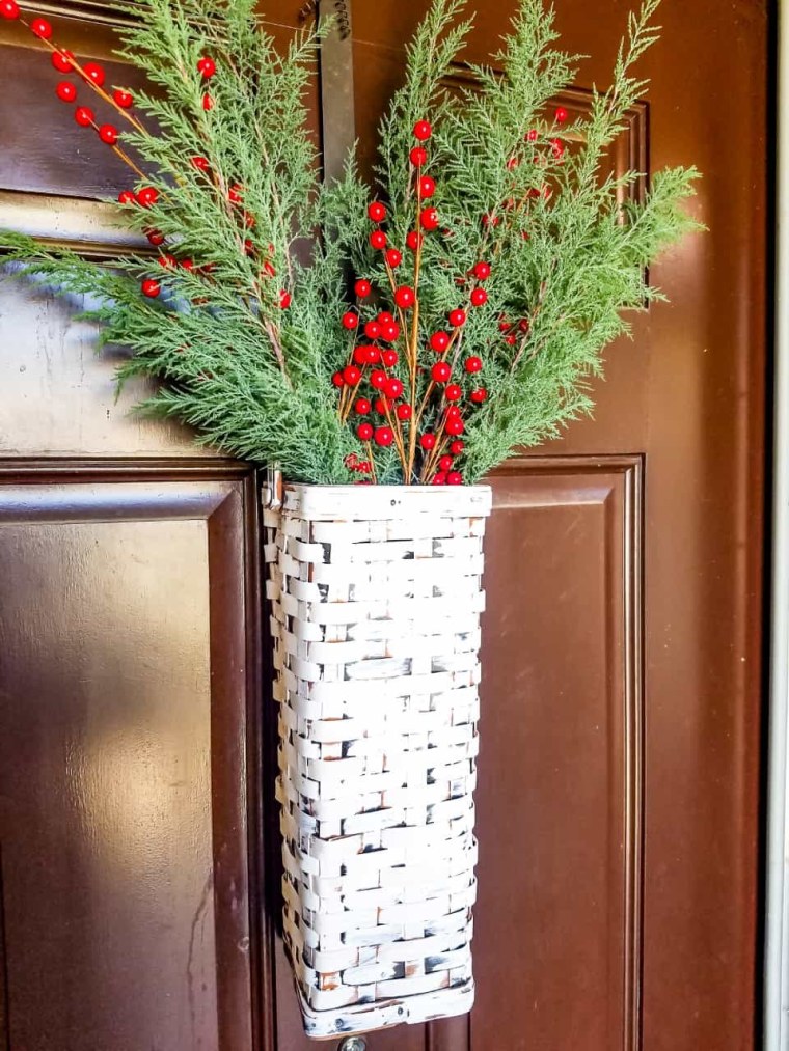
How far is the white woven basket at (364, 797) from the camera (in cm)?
46.7
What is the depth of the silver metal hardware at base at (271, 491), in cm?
49.8
